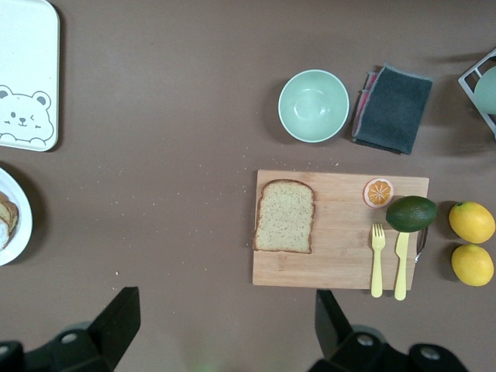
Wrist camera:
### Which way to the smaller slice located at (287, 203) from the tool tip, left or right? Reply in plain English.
I'm going with right.

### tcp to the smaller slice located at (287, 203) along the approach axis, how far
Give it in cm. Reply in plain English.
Something like 41.3 centimeters.

